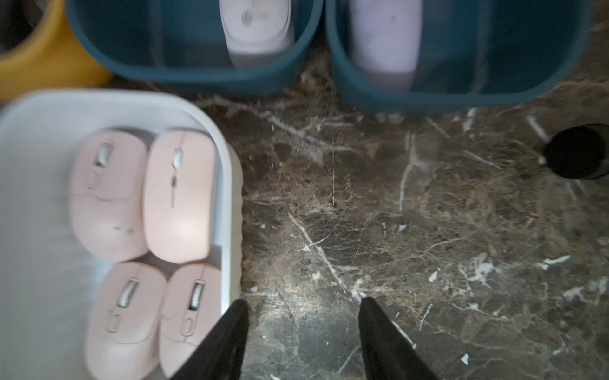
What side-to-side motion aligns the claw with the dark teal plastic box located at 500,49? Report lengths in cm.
Approximately 16.6 centimeters right.
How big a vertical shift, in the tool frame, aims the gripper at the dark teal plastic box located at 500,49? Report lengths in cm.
10.6 centimeters up in the tool frame.
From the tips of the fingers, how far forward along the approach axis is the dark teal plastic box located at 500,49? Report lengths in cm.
I'd say 15.1 centimeters.
